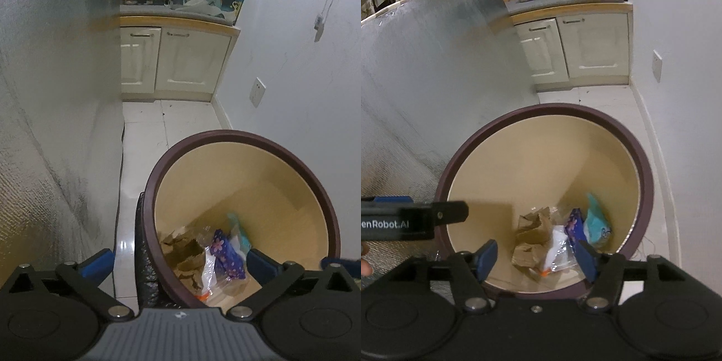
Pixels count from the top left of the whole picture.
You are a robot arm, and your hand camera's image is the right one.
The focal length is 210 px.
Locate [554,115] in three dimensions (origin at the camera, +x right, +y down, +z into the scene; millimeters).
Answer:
(19, -89, 274)

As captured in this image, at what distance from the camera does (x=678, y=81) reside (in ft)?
1.48

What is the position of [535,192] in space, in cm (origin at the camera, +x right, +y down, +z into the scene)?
(-1.2, 2.5, 41.5)

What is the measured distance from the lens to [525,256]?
1.201ft

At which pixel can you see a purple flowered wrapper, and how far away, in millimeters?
[576,225], 386 millimeters

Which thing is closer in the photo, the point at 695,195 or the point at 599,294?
the point at 599,294

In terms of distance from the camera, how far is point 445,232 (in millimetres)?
213

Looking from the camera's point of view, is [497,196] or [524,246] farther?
[524,246]

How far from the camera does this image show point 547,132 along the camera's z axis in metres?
0.30

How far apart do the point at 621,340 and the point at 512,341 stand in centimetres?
2.8

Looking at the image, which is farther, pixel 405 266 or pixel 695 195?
pixel 695 195

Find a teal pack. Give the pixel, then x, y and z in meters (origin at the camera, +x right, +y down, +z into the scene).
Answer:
[598,222], at (0.104, 0.076, 0.362)

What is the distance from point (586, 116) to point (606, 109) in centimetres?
81.2

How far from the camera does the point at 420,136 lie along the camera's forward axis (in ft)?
1.07

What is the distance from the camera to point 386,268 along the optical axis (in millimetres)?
230

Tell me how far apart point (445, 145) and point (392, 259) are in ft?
0.82

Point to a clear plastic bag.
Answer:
(556,250)

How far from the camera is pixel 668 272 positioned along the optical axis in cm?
7.1

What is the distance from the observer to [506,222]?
14.84 inches

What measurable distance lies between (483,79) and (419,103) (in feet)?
0.86
